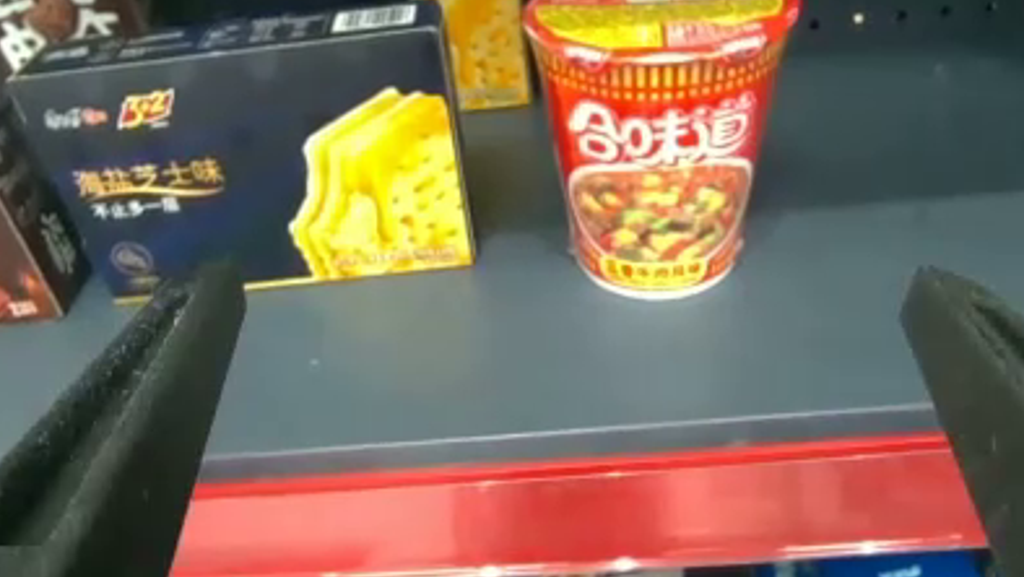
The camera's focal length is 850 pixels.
### Which horizontal direction should the dark blue box at 261,172 be moved so that it is in the centre of the image, not off to one side?
A. left
B. right
B.

### Quick check: is the dark blue box at 261,172 less than 4 cm wide?
A. Yes
B. No
B.

### When the noodle cup is moved to the dark blue box at 261,172, does it go right or left in the photo?
A. right
B. left
B.

